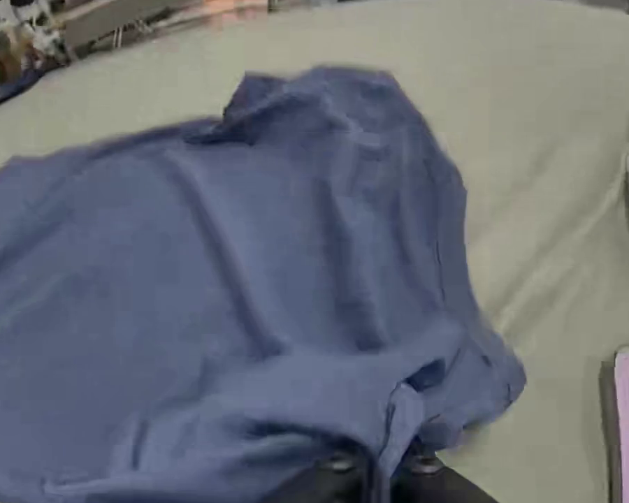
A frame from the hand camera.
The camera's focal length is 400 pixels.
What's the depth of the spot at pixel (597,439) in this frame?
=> Around 15.5 cm.
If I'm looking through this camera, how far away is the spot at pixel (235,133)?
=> The depth is 41.0 cm.
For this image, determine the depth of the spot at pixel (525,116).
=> Depth: 35.6 cm.
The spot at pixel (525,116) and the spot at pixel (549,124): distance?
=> roughly 2.8 cm
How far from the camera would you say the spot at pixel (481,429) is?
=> The depth is 17.7 cm.
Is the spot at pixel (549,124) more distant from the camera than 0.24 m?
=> yes
